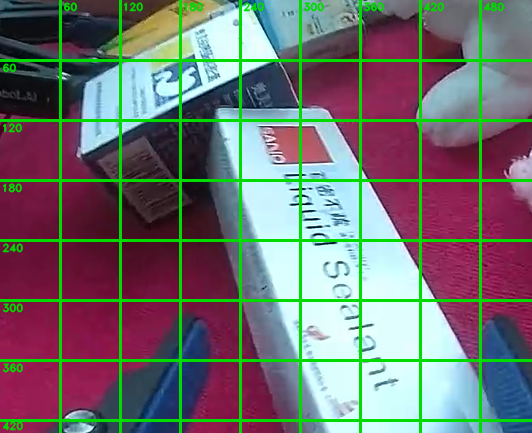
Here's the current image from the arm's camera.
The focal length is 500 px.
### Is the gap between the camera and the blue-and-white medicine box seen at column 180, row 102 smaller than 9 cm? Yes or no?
no

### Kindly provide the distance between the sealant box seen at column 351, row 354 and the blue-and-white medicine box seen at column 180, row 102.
approx. 10.5 cm

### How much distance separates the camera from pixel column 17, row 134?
approx. 29.2 cm

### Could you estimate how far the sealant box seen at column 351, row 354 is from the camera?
approx. 10.9 cm

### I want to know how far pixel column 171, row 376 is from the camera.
approx. 9.4 cm

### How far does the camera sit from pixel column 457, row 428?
approx. 9.6 cm

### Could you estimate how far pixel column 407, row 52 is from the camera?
approx. 22.6 cm

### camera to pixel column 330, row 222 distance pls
approx. 13.9 cm

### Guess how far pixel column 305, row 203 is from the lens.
approx. 14.3 cm

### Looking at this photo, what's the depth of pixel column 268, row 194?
approx. 14.4 cm

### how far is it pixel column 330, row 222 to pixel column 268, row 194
approx. 2.0 cm

